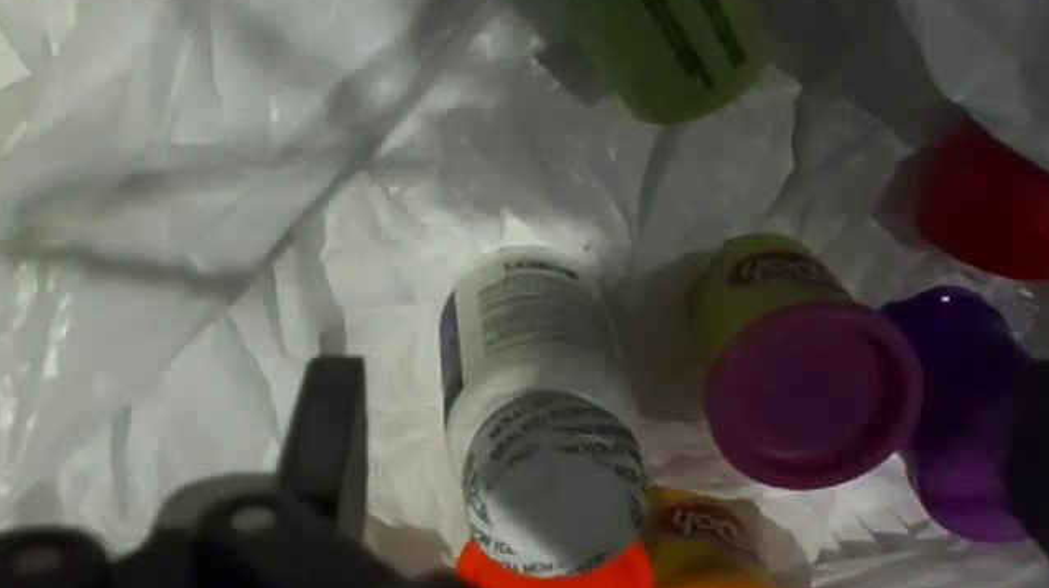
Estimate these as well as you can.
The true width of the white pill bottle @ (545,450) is 43 mm.
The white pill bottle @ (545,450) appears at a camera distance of 256 mm.
